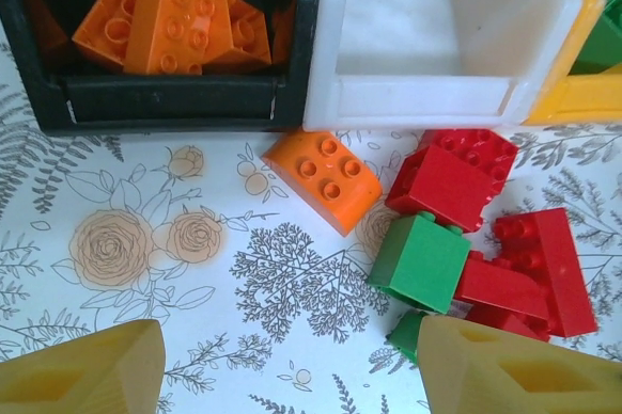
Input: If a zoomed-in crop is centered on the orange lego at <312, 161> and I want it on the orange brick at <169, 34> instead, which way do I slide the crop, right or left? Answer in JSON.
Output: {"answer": "left"}
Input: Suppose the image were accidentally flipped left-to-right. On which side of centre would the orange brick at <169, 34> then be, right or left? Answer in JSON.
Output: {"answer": "right"}
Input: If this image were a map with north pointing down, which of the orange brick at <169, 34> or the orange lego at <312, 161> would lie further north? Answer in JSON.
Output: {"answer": "the orange lego"}
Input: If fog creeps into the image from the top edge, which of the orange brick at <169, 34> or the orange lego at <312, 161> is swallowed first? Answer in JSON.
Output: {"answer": "the orange brick"}
